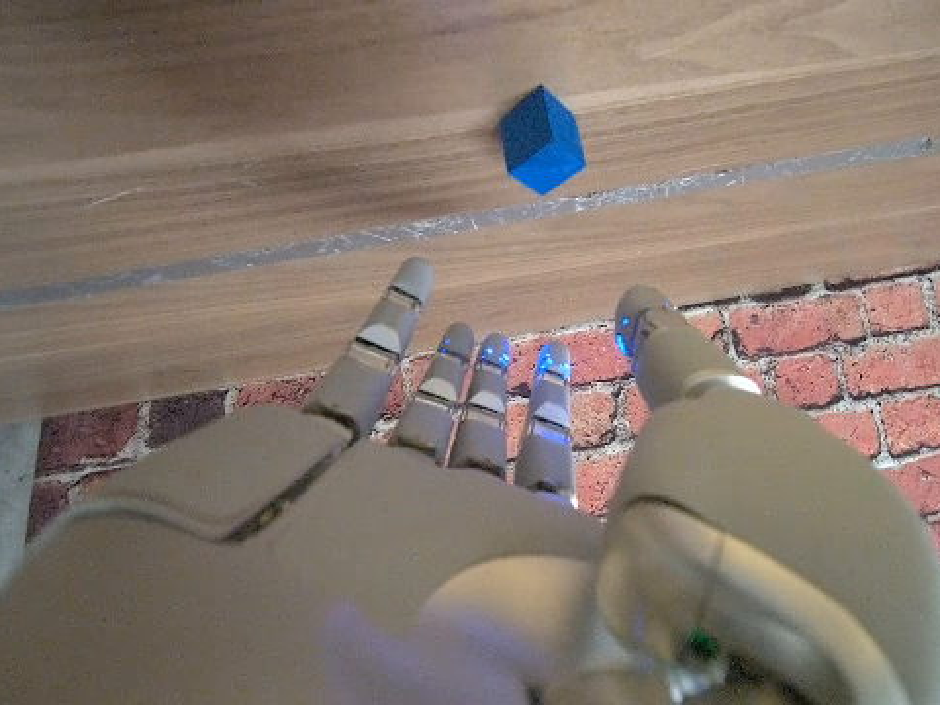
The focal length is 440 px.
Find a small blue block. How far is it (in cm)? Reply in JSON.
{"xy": [537, 126], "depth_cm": 18.0}
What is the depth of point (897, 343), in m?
0.558
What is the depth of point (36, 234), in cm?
20.5
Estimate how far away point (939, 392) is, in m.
0.552
